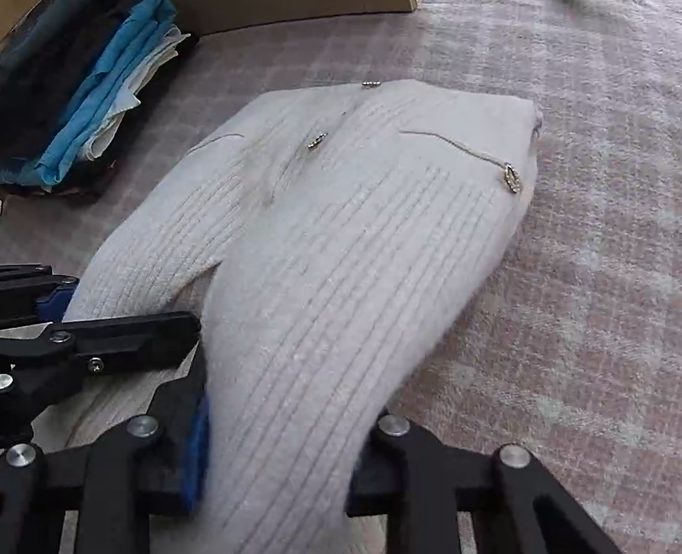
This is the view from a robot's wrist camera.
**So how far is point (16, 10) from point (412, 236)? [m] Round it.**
0.76

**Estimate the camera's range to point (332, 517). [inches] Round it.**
3

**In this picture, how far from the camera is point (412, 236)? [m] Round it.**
0.11

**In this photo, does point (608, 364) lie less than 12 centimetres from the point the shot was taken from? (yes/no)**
no

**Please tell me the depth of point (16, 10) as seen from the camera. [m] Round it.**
0.41

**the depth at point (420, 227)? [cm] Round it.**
11

